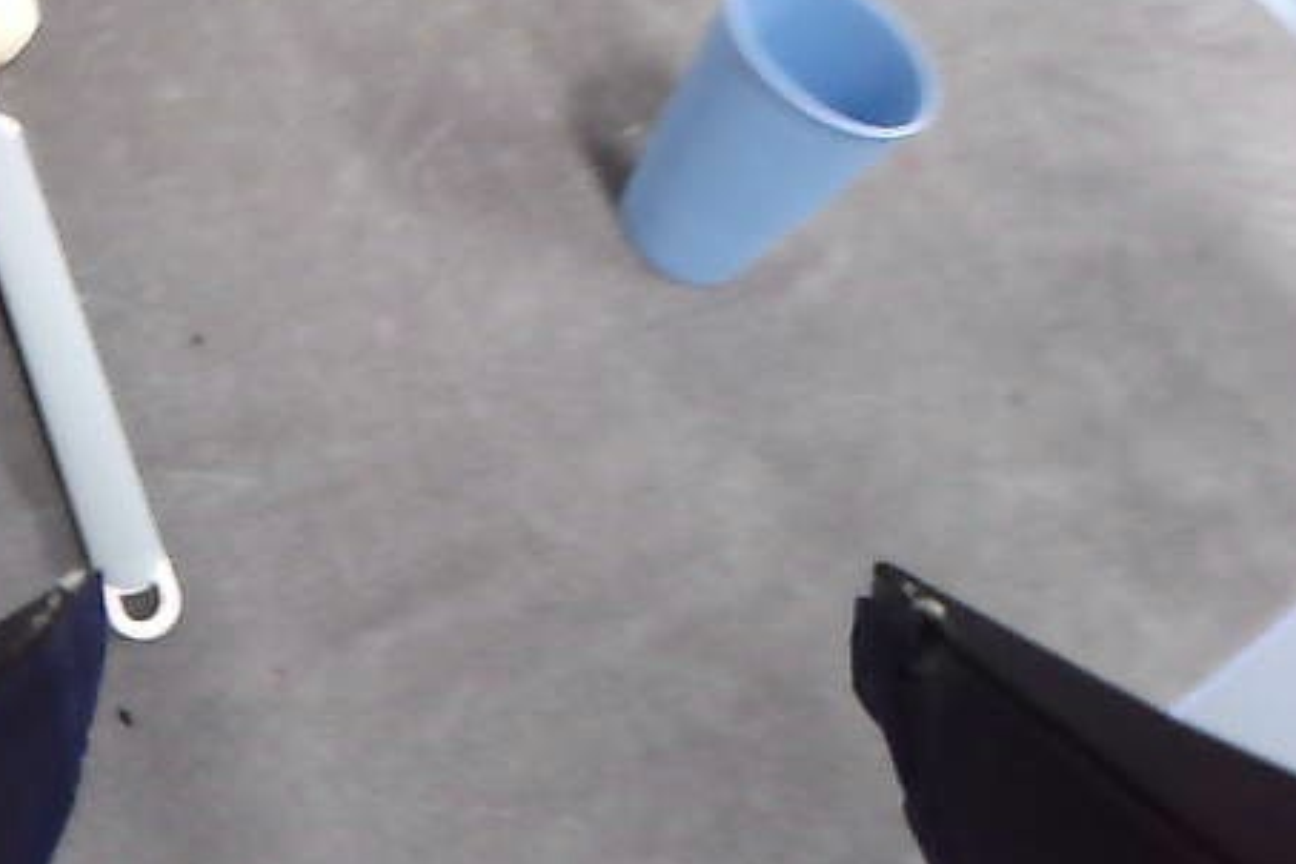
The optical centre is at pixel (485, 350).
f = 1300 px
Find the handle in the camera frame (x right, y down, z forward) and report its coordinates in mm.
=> (-101, 42, 351)
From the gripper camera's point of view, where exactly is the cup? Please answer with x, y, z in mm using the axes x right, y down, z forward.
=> (90, -66, 459)
